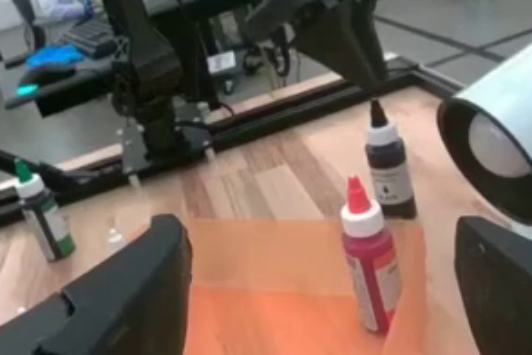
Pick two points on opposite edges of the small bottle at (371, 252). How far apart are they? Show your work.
Actual size ~ 3.2 cm
Opposite edges: (348, 258), (394, 248)
Size in pixels = sqrt((394 - 348)**2 + (258 - 248)**2) = 47 px
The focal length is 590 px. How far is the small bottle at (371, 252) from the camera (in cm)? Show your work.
Depth = focal length * actual size / size in pixels = 590 * 3.2 / 47 = 40.2 cm
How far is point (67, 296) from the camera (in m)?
0.074
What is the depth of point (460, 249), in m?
0.104
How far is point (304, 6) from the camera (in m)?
0.462
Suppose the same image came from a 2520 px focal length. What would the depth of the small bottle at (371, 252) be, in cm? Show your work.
Depth = focal length * actual size / size in pixels = 2520 * 3.2 / 47 = 171.6 cm
